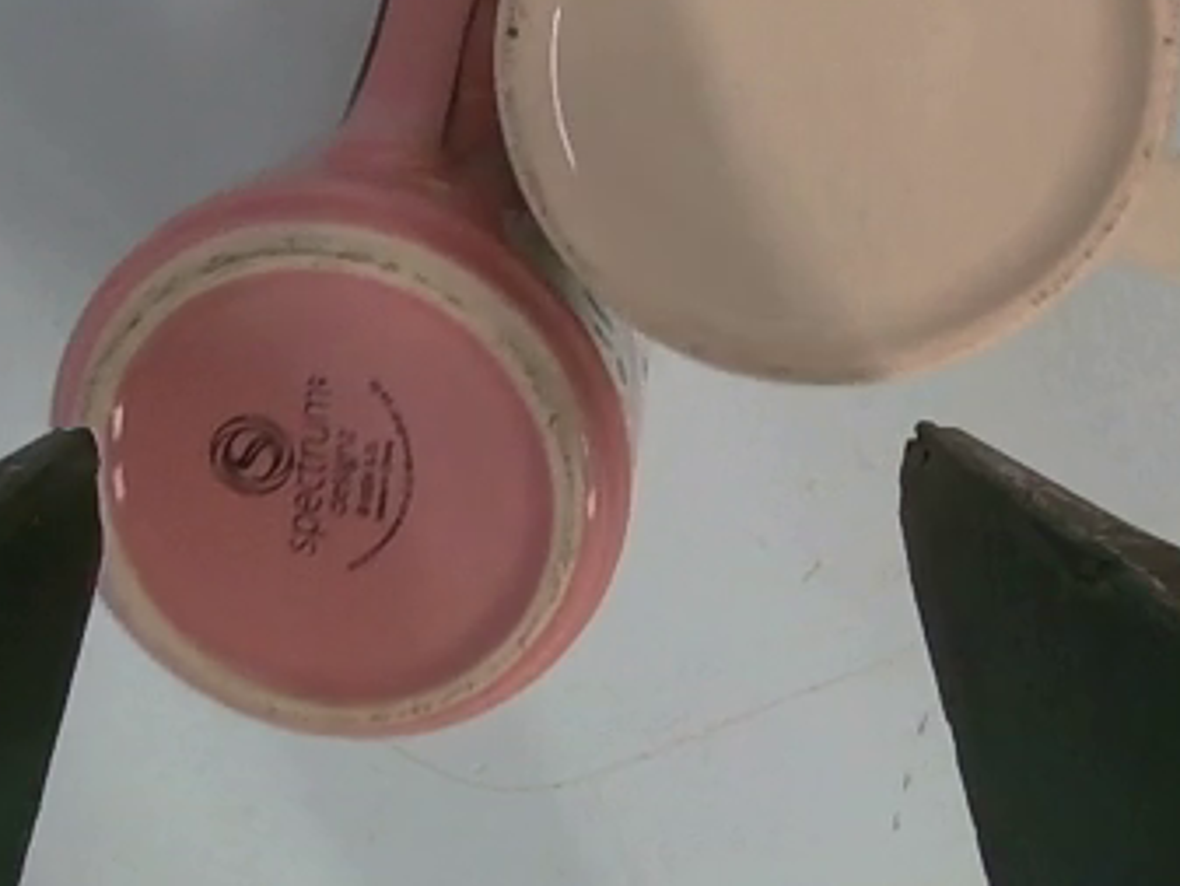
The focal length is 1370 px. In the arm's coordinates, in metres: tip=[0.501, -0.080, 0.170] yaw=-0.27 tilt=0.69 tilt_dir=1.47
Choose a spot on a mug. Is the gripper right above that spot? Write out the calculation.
Mug: pixel (842, 15)
Spot straight below the gripper: (539, 377)
Gap right in the picture ≈ 0.036 m
Gap up in the picture ≈ 0.047 m
Picture right, in the arm's axes = (cos(yaw), sin(yaw)) = (cos(-0.27), sin(-0.27)) = (0.964, -0.267)
Picture up, in the arm's axes = (-sin(yaw), cos(yaw)) = (0.267, 0.964)
Move = gap right · picture right + gap up · picture up = 0.036 · (0.964, -0.267) + 0.047 · (0.267, 0.964) = (0.047, 0.036) m
New position = tip + move = (0.501, -0.080) + (0.047, 0.036) = (0.548, -0.044) m
Distance to move = √(0.047² + 0.036²) = 0.059 m
Lined up (within 0.02 m)? 0.059 ≥ 0.02, so no
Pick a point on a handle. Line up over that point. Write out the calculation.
Handle: pixel (421, 110)
Spot straight below the gripper: (539, 377)
Gap right in the picture ≈ -0.020 m
Gap up in the picture ≈ 0.034 m
Picture right, in the arm's axes = (cos(yaw), sin(yaw)) = (cos(-0.27), sin(-0.27)) = (0.964, -0.267)
Picture up, in the arm's axes = (-sin(yaw), cos(yaw)) = (0.267, 0.964)
Move = gap right · picture right + gap up · picture up = -0.020 · (0.964, -0.267) + 0.034 · (0.267, 0.964) = (-0.010, 0.038) m
New position = tip + move = (0.501, -0.080) + (-0.010, 0.038) = (0.491, -0.042) m
Distance to move = √((-0.010)² + 0.038²) = 0.039 m
Lined up to begin with (within 0.02 m)? 0.039 ≥ 0.02, so no
